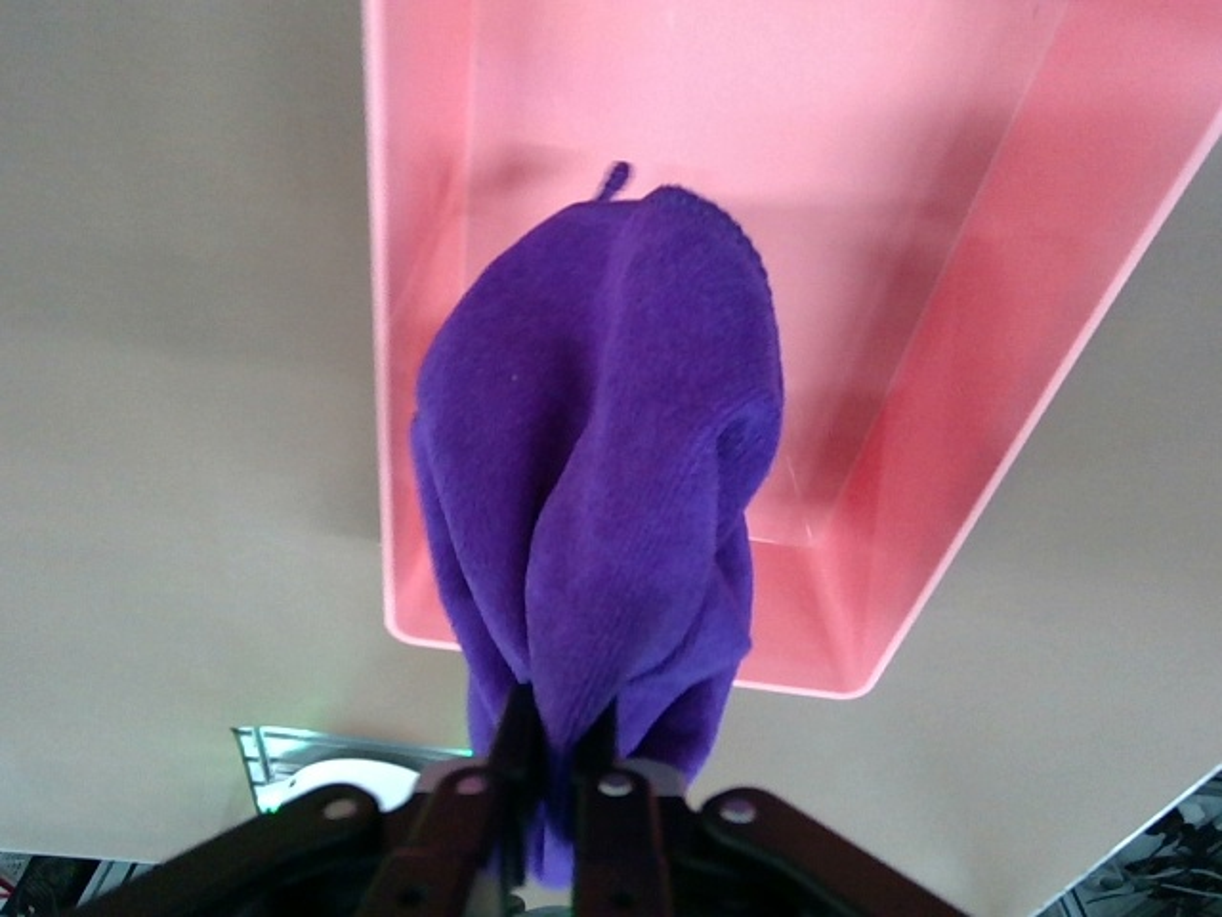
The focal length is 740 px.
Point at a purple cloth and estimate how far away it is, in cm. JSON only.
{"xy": [602, 488], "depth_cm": 13.7}
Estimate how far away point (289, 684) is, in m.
0.550
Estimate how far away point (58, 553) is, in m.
0.469
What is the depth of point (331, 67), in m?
0.296
